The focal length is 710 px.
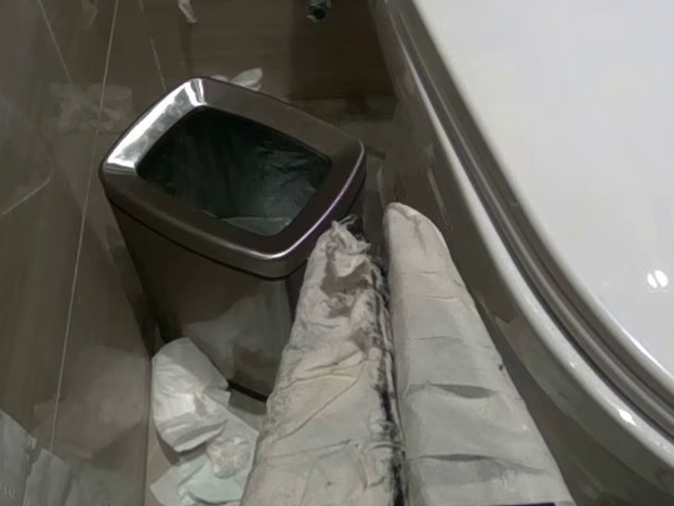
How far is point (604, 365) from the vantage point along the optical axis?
1.252ft

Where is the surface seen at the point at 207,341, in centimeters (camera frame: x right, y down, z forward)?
(-14.4, 9.8, 76.9)

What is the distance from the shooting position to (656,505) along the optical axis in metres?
0.393

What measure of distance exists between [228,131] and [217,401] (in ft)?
0.970

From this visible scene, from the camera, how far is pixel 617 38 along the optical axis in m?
0.502

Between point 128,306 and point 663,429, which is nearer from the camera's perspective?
point 663,429

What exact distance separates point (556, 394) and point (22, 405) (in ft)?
1.128

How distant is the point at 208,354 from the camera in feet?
2.608

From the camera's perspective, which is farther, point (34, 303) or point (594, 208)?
point (34, 303)

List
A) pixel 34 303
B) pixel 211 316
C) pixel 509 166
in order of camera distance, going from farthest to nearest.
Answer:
pixel 211 316 > pixel 34 303 > pixel 509 166

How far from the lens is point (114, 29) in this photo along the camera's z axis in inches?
31.87

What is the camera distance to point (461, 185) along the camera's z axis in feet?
1.555

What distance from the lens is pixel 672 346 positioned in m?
0.368

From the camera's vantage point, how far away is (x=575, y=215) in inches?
16.24

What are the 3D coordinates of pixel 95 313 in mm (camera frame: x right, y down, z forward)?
(-225, 56, 644)

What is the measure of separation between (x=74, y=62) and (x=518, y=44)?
39.5cm

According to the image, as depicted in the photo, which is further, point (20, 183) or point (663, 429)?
point (20, 183)

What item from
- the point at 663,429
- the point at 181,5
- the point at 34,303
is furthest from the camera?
the point at 181,5

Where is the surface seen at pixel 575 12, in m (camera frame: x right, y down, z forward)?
(0.169, -0.171, 0.517)

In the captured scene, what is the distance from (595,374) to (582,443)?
5.1 centimetres

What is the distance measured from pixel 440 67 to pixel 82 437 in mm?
410

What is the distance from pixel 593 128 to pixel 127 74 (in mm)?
598

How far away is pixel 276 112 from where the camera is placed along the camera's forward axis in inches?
27.45
